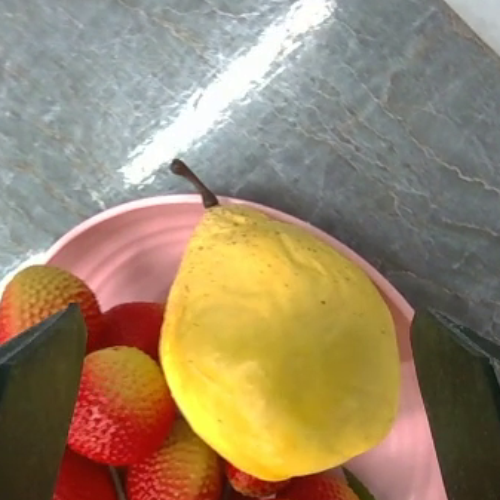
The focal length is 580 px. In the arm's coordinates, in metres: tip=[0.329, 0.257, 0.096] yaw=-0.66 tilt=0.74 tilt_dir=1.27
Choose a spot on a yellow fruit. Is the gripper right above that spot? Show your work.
Yellow fruit: pixel (279, 353)
Going straight down, the gripper lands at: (256, 317)
Gap right in the picture: about 0.007 m
Gap up in the picture: about -0.009 m
Picture right, in the arm's axes = (cos(yaw), sin(yaw)) = (cos(-0.66), sin(-0.66)) = (0.790, -0.613)
Picture up, in the arm's axes = (-sin(yaw), cos(yaw)) = (0.613, 0.790)
Move = gap right * picture right + gap up * picture up = 0.007 * (0.790, -0.613) + (-0.009) * (0.613, 0.790) = (0.000, -0.011) m
Goal = tip + move = (0.329, 0.257) + (0.000, -0.011) = (0.329, 0.246) m
Distance to move = sqrt(0.000^2 + (-0.011)^2) = 0.011 m
Lined up (within 0.02 m)? 0.011 < 0.02, so yes
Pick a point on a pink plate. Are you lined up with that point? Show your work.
Pink plate: pixel (128, 250)
Going straight down, the gripper lands at: (256, 317)
Gap right in the picture: about -0.074 m
Gap up in the picture: about 0.003 m
Picture right, in the arm's axes = (cos(yaw), sin(yaw)) = (cos(-0.66), sin(-0.66)) = (0.790, -0.613)
Picture up, in the arm's axes = (-sin(yaw), cos(yaw)) = (0.613, 0.790)
Move = gap right * picture right + gap up * picture up = -0.074 * (0.790, -0.613) + 0.003 * (0.613, 0.790) = (-0.057, 0.048) m
Goal = tip + move = (0.329, 0.257) + (-0.057, 0.048) = (0.272, 0.305) m
Distance to move = sqrt((-0.057)^2 + 0.048^2) = 0.075 m
Lined up (within 0.02 m)? 0.075 >= 0.02, so no
